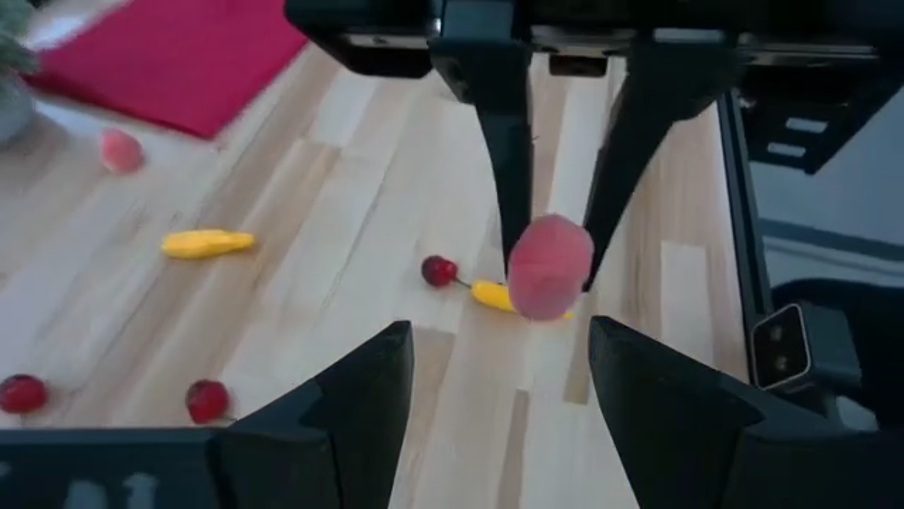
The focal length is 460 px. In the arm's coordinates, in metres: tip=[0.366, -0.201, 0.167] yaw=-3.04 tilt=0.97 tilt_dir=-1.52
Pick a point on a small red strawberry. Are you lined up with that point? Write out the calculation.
Small red strawberry: pixel (23, 389)
Spot straight below the gripper: (453, 478)
Error right in the image ~ -0.245 m
Error up in the image ~ 0.042 m
Image right, in the arm's axes = (cos(yaw), sin(yaw)) = (cos(-3.04), sin(-3.04)) = (-0.995, -0.101)
Image up, in the arm's axes = (-sin(yaw), cos(yaw)) = (0.101, -0.995)
Move = error right * image right + error up * image up = -0.245 * (-0.995, -0.101) + 0.042 * (0.101, -0.995) = (0.248, -0.017) m
Target = tip + move = (0.366, -0.201) + (0.248, -0.017) = (0.614, -0.218) m
Length of the move = sqrt(0.248**2 + (-0.017)**2) = 0.249 m
Lined up (within 0.02 m)? 0.249 >= 0.02, so no
